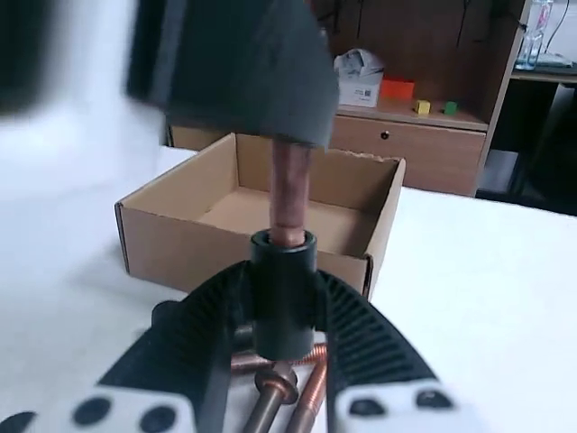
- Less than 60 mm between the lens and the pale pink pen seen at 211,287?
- Not visible
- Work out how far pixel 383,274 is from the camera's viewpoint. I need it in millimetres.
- 286 mm
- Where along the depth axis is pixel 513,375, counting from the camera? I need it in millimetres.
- 211 mm
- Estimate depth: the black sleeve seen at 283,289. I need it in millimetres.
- 121 mm
